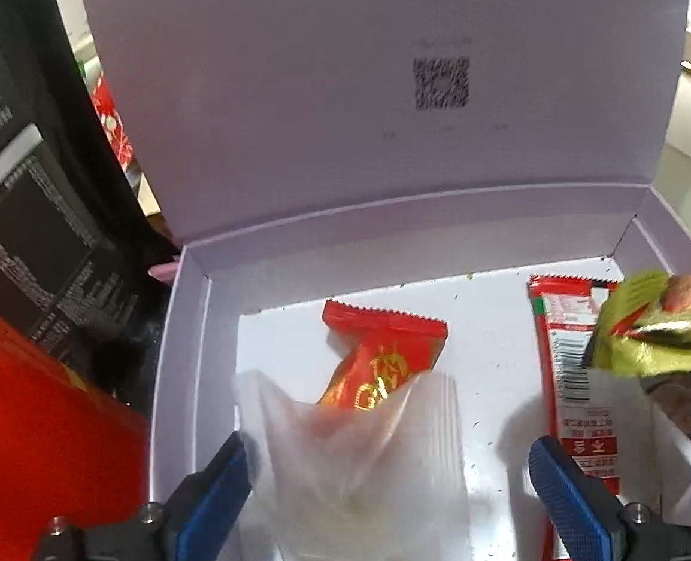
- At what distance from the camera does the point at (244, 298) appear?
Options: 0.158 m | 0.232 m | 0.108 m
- 0.158 m
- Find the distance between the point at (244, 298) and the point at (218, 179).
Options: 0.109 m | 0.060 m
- 0.060 m
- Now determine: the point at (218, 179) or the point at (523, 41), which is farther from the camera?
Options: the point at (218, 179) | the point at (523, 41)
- the point at (218, 179)
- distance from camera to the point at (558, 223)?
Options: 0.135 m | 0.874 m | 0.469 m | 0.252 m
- 0.135 m
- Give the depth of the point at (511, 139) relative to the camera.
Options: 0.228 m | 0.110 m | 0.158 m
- 0.110 m
